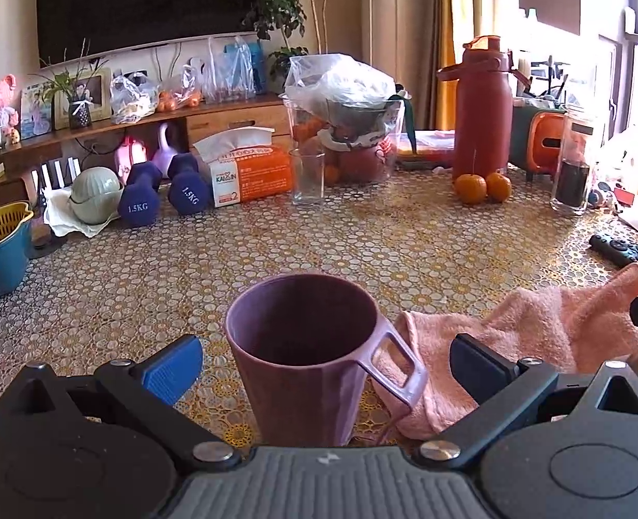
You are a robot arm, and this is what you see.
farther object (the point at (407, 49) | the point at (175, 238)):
the point at (407, 49)
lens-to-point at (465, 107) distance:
0.578 m
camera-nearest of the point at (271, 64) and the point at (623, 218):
the point at (623, 218)
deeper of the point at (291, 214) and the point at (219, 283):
the point at (291, 214)
